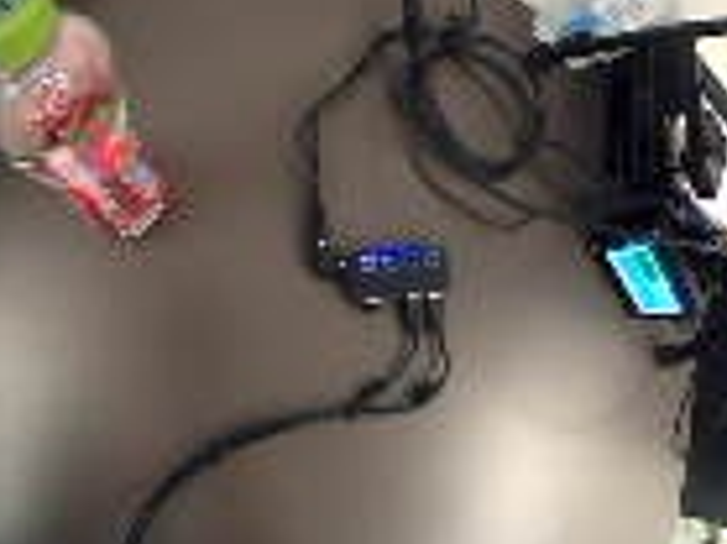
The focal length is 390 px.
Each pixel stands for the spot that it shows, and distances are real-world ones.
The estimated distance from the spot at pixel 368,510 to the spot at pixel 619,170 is 459 millimetres.
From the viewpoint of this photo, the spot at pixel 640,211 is 362 millimetres away.
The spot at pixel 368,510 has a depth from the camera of 304 millimetres.
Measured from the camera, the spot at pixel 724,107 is 391 millimetres away.
